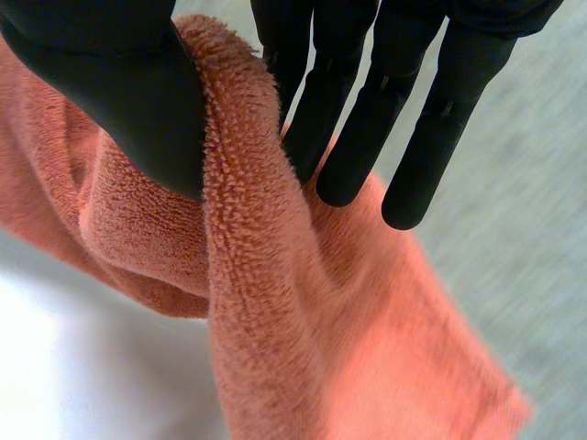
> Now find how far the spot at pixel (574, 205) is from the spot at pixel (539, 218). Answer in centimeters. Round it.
4 centimetres
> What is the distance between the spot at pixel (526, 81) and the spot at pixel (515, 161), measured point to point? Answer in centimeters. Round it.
12 centimetres
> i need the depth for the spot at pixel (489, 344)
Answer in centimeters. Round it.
52 centimetres
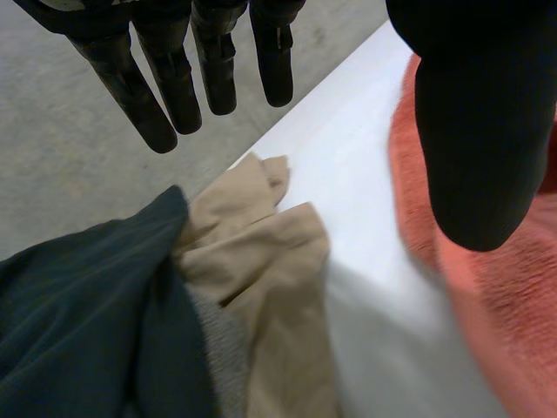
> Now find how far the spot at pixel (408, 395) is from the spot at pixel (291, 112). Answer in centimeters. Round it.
53 centimetres
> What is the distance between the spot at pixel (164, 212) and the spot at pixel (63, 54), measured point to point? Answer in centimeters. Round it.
31 centimetres
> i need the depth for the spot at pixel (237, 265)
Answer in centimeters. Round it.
28 centimetres
